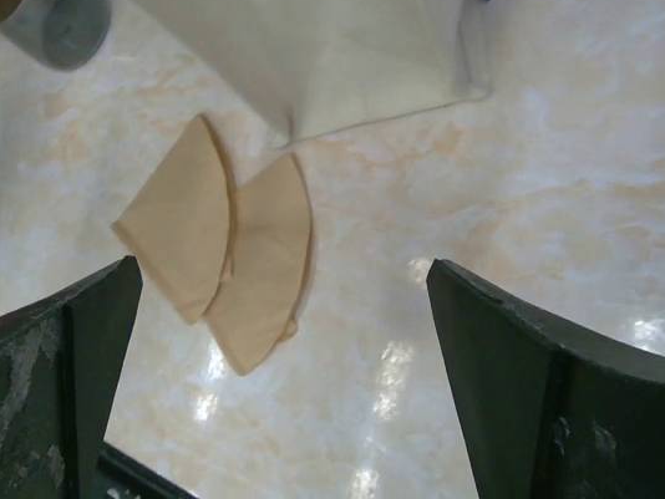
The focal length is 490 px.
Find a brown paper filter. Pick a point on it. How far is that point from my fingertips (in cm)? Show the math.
Where the fingertips would meet: at (284, 270), depth ~ 14.9 cm
Brown paper filter: at (248, 317), depth ~ 33.2 cm
Forward = object depth - fingertip depth = 33.2 - 14.9 = 18.3 cm
Right of the fingertips ~ -2.9 cm
Down from the fingertips ~ 5.7 cm
Distance = sqrt(forward**2 + right**2 + down**2) = sqrt(18.3**2 + (-2.9)**2 + 5.7**2) = 19.4 cm
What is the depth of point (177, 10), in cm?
22.0
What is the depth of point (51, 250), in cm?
41.8
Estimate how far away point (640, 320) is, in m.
0.249
